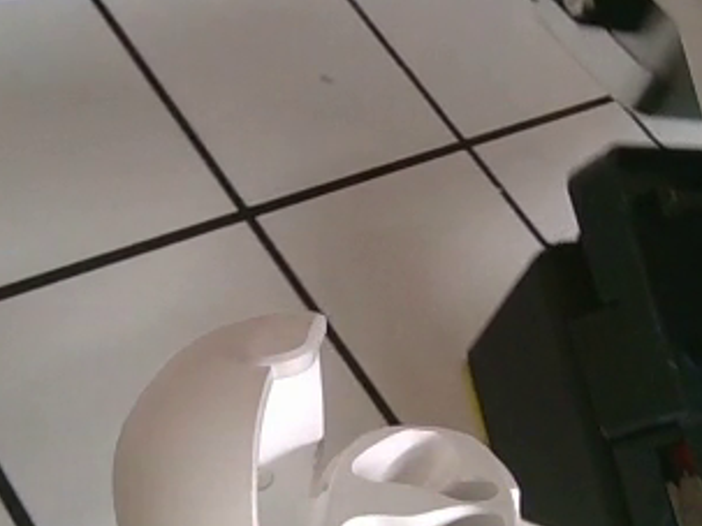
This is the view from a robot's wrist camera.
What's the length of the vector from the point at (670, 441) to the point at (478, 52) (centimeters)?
about 26.9 cm
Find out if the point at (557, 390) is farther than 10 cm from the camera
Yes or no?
yes
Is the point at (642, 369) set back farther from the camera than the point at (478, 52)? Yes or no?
no
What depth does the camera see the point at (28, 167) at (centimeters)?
about 26.0 cm
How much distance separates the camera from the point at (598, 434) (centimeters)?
about 16.3 cm
